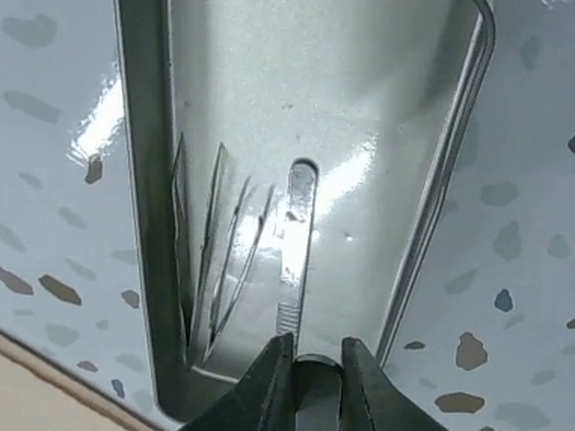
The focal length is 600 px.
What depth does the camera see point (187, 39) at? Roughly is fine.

0.18 meters

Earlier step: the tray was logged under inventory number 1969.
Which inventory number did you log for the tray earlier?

The tray was logged under inventory number 1969.

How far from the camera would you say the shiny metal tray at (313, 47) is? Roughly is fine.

0.17 meters

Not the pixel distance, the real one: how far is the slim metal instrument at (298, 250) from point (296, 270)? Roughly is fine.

0.01 meters

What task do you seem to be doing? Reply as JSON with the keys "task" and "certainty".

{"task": "picking up or placing a slim metal instrument in a tray", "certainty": "moderate"}

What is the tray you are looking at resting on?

The tray is resting on a pale surface with a speckled, stone-chip pattern.

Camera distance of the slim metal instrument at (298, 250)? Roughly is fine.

0.22 meters

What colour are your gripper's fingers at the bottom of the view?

My gripper's fingers are black.

